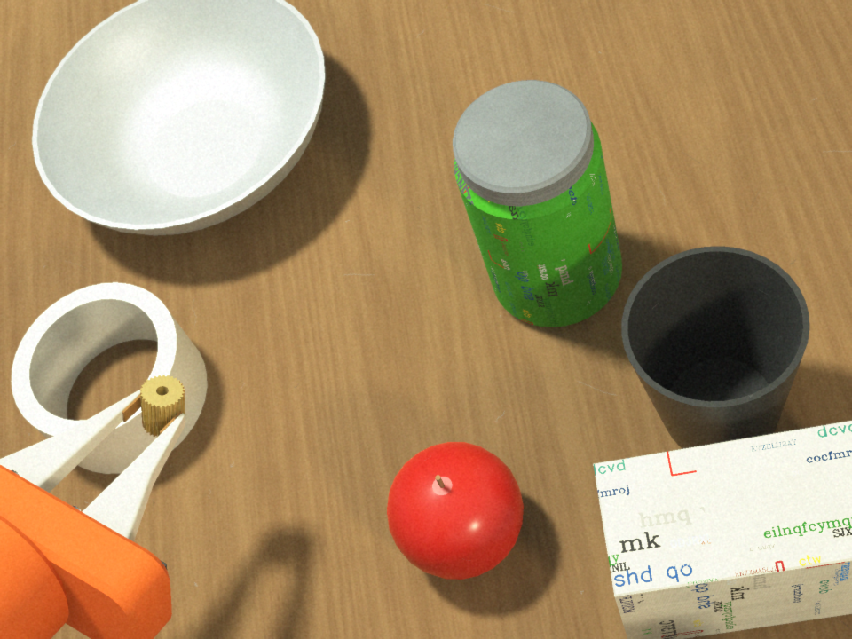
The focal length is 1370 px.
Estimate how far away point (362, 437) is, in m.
0.75
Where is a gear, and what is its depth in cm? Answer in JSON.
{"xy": [161, 402], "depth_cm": 64.5}
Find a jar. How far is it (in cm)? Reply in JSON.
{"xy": [539, 201], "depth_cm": 65.5}
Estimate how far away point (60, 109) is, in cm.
86.9
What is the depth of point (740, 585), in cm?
59.9
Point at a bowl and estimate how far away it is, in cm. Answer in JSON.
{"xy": [179, 113], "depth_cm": 89.4}
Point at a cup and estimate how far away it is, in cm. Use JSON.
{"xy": [716, 343], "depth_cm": 71.3}
